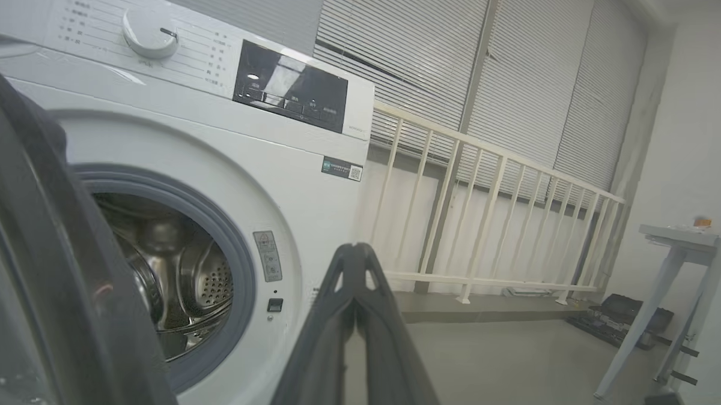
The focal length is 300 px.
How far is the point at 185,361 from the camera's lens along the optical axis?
0.417 meters

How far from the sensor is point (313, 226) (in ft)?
1.406

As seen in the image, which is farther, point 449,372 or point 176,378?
point 449,372

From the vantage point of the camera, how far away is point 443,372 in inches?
43.24

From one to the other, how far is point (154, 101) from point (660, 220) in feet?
8.069

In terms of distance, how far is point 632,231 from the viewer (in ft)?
5.978

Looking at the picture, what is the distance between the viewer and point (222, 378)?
17.07 inches

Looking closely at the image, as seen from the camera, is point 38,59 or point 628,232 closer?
point 38,59

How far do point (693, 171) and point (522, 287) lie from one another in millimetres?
1193

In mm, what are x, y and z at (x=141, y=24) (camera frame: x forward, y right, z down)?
(295, -227, -185)

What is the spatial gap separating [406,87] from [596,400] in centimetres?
143.1

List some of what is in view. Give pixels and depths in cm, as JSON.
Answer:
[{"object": "white railing", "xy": [489, 186], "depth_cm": 144.3}, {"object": "pale table", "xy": [676, 240], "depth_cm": 87.8}, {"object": "dark case", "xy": [627, 314], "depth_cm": 162.0}]

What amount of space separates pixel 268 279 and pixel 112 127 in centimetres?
26.4

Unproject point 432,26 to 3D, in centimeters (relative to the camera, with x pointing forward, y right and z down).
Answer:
(127.2, 31.3, -77.0)

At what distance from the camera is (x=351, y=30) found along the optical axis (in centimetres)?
115.0

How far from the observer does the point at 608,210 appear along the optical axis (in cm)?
176.1

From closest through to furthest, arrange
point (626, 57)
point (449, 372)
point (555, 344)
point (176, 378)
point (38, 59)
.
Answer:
point (38, 59) → point (176, 378) → point (449, 372) → point (555, 344) → point (626, 57)

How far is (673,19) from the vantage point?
1784mm
